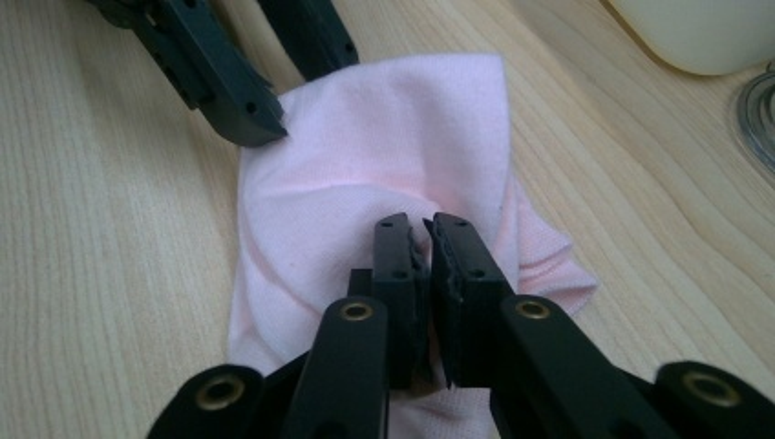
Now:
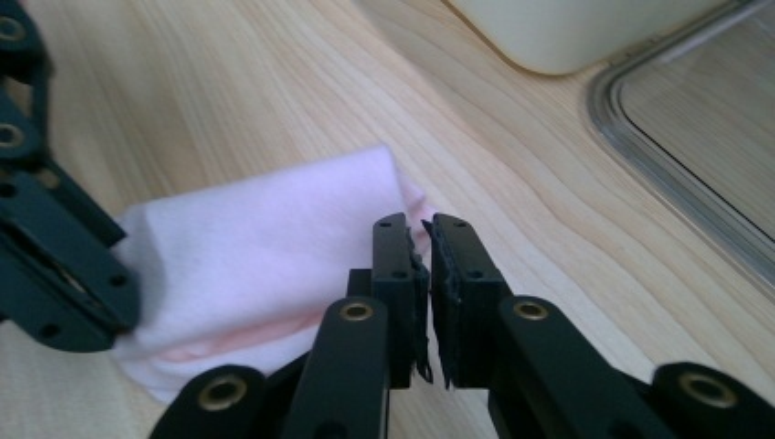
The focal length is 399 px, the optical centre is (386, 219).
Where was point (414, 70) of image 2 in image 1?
[548, 52]
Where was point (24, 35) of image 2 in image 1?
moved
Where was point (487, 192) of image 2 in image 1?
[622, 194]
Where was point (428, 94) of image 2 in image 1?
[563, 80]
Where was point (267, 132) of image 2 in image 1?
hidden
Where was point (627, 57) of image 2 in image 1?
out of view
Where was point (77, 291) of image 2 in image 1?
moved
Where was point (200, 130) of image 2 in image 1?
hidden
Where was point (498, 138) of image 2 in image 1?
[636, 137]
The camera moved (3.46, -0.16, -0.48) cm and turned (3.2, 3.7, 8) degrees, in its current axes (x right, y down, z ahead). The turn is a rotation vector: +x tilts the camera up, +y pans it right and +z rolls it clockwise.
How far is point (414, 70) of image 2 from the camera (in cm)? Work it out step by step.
Match in image 1: (548, 52)
Lens distortion: small
Without the rotation = (548, 52) rotated by (-3.2, -3.7, -8) degrees = (494, 63)
Disparity in x = 494 - 414 = 80 px
Pixels from centre = 494 - 386 = 108 px
Depth = (focal length · move right - pixels from centre · move ahead) / disparity = (399 · 3.46 - 108 · (-0.48)) / 80 = (1380.54 - (-51.84)) / 80 = 1432.38 / 80 = 17.9 cm
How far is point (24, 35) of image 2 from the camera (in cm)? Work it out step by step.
Match in image 1: it moved, so can't triangulate
Estimated depth ≈ 8.7 cm
